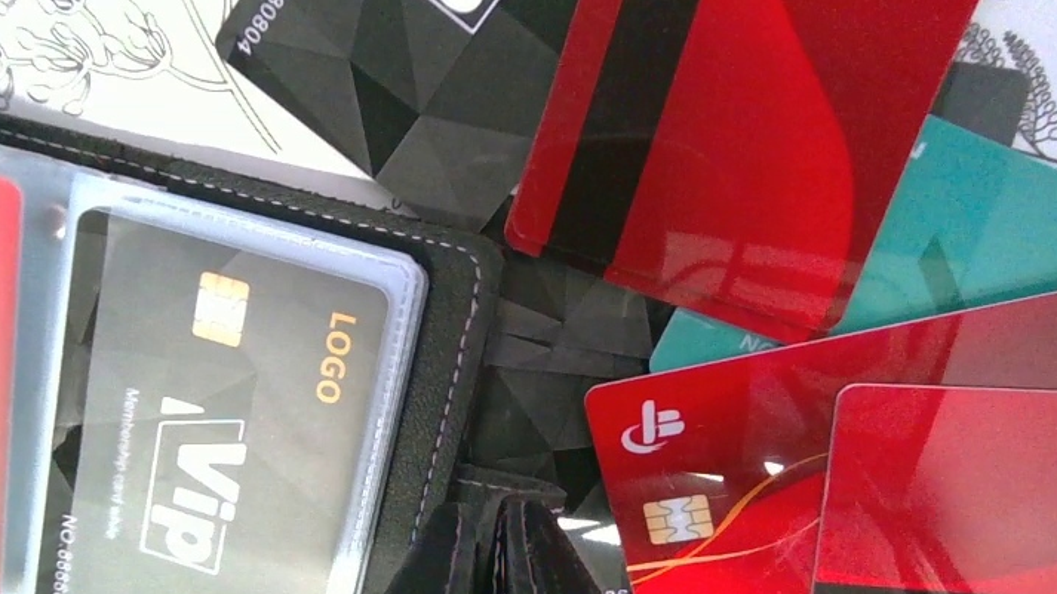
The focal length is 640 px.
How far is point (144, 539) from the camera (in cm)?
11.1
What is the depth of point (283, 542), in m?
0.108
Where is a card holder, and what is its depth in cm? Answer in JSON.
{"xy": [460, 259], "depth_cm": 10.3}
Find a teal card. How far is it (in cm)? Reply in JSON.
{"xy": [996, 227], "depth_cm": 9.5}
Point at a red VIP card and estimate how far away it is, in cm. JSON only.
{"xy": [753, 67], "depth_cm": 9.5}
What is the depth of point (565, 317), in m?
0.107
